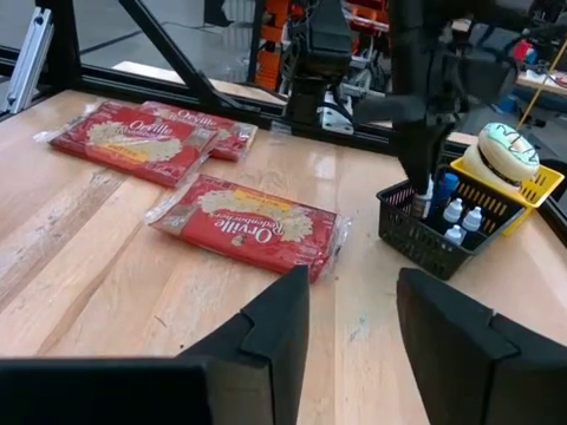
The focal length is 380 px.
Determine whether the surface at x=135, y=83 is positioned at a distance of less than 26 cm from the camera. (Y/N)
N

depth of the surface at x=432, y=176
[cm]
38.2 cm

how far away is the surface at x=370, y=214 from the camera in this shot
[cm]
44.8 cm

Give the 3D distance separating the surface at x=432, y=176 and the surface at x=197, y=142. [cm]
27.9 cm

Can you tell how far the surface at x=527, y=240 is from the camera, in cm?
45.3 cm

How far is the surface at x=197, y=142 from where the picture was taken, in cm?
47.8 cm

